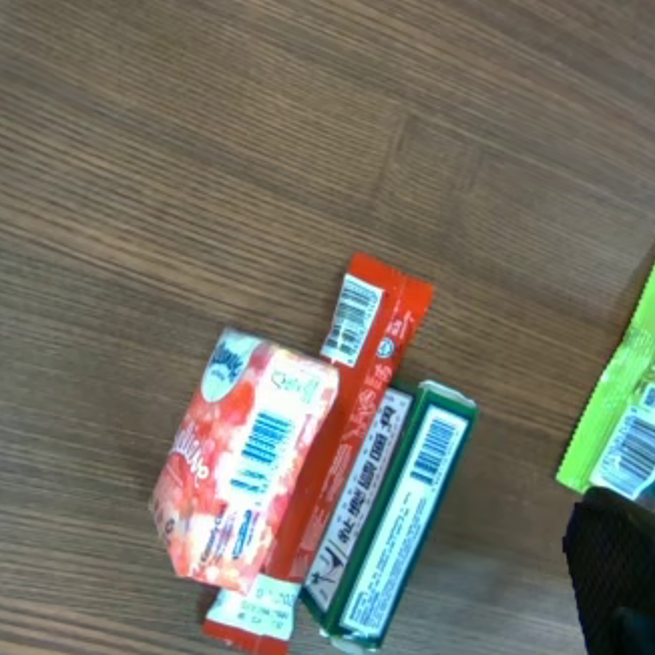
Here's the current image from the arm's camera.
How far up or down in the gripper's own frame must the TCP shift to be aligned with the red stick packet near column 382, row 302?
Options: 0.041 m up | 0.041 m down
0.041 m down
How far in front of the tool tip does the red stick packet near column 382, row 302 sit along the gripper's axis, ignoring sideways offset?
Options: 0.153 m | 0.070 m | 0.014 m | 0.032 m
0.153 m
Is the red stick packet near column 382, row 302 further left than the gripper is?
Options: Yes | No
No
